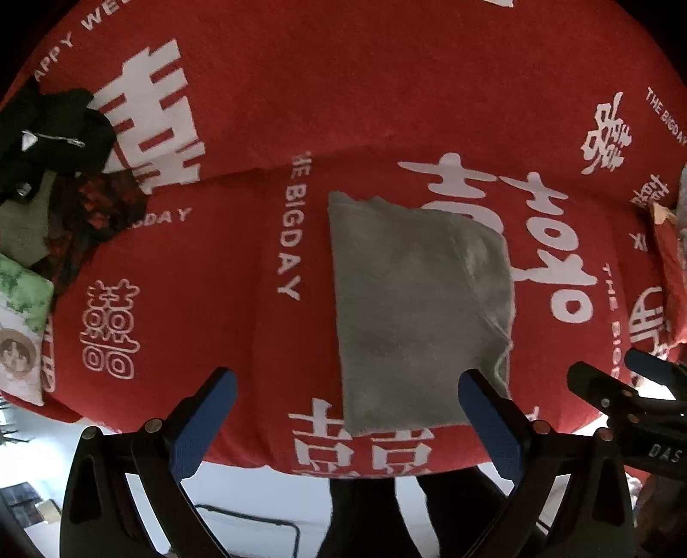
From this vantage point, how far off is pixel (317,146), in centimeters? 35.7 centimeters
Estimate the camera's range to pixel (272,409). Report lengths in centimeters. 32.4 centimeters
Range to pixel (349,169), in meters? 0.405 meters
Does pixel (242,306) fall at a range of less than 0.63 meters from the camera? yes
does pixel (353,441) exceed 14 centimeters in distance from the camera yes
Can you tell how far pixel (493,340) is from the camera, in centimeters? 27.7 centimeters
